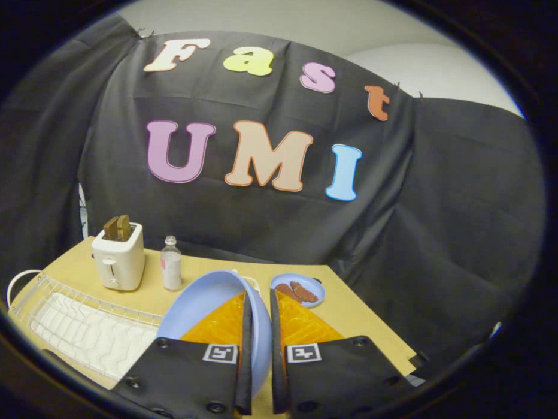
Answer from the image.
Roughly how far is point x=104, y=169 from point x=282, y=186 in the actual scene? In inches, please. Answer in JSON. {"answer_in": 33.8}
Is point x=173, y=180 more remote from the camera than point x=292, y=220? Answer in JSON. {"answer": false}
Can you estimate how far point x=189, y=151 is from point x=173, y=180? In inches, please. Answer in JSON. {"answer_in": 6.1}
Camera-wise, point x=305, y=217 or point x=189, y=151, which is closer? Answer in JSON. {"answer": "point x=189, y=151"}
